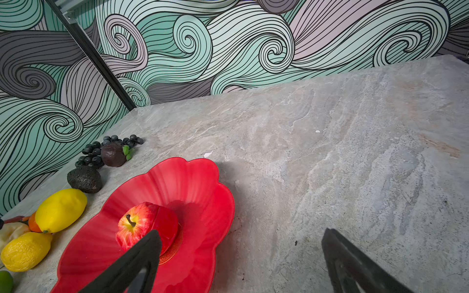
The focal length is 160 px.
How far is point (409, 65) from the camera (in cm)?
41.9
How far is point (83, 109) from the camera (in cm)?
66.4
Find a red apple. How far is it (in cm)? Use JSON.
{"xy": [147, 217], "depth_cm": 21.7}
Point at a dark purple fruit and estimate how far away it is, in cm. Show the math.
Position in the image: (113, 156)
Endpoints: (109, 144), (116, 166)
Size in pixels = √((116 - 109)² + (166 - 144)²) = 23 px
Real size ≈ 6.0 cm
Depth = focal length · real size / size in pixels = 160 · 6.0 / 23 = 41.7 cm
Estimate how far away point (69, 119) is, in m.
0.624
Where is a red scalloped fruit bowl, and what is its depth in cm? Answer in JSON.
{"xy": [181, 185], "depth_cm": 31.0}
